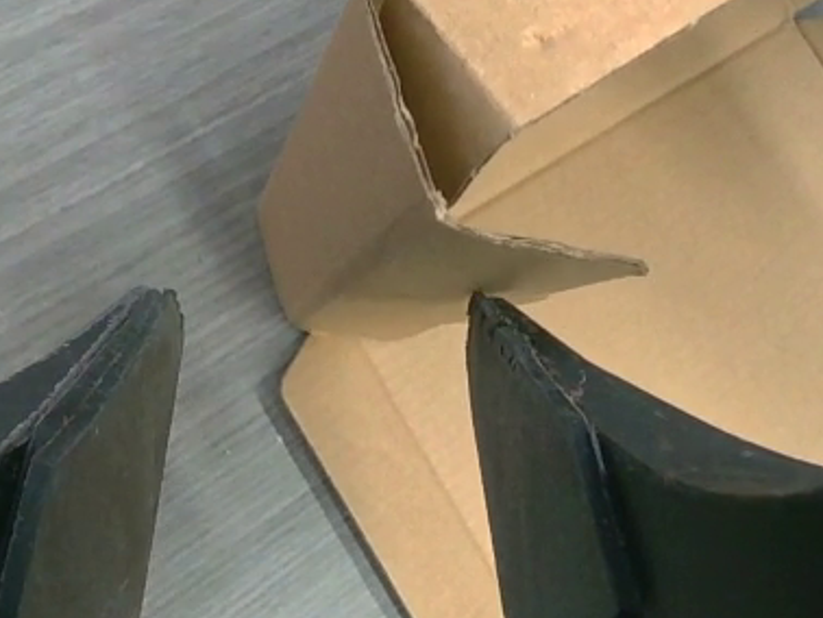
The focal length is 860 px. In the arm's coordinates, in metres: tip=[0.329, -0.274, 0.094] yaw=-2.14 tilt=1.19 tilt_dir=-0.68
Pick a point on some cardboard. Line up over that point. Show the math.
Cardboard: pixel (704, 131)
Spot straight below the gripper: (248, 366)
Gap right in the image ≈ 0.144 m
Gap up in the image ≈ 0.077 m
Image right, in the arm's axes = (cos(yaw), sin(yaw)) = (cos(-2.14), sin(-2.14)) = (-0.539, -0.842)
Image up, in the arm's axes = (-sin(yaw), cos(yaw)) = (0.842, -0.539)
Move = gap right × image right + gap up × image up = 0.144 × (-0.539, -0.842) + 0.077 × (0.842, -0.539) = (-0.013, -0.163) m
Target = tip + move = (0.329, -0.274) + (-0.013, -0.163) = (0.316, -0.437) m
Length of the move = √((-0.013)² + (-0.163)²) = 0.164 m
Lined up before moving (within 0.02 m)? 0.164 ≥ 0.02, so no
